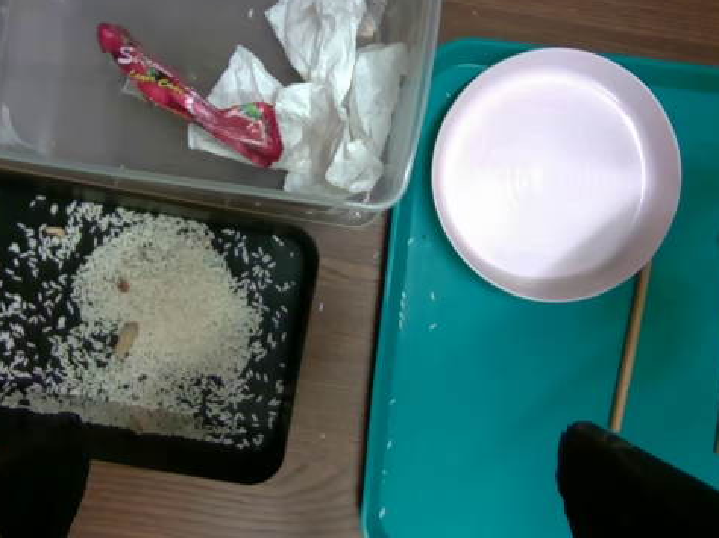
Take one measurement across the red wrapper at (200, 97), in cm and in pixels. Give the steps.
Physical span: about 13.4 cm
Edge pixels: (99, 38), (283, 146)
Span in pixels = sqrt((283 - 99)^2 + (146 - 38)^2) = 213 px
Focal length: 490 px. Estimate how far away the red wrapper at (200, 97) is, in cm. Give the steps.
Distance from the camera = focal length * physical span / span in pixels = 490 * 13.4 / 213 = 30.8 cm
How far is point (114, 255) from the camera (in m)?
0.374
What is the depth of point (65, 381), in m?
0.375
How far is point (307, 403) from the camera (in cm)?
38.4
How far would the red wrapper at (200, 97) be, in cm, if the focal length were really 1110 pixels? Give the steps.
Distance from the camera = focal length * physical span / span in pixels = 1110 * 13.4 / 213 = 69.8 cm
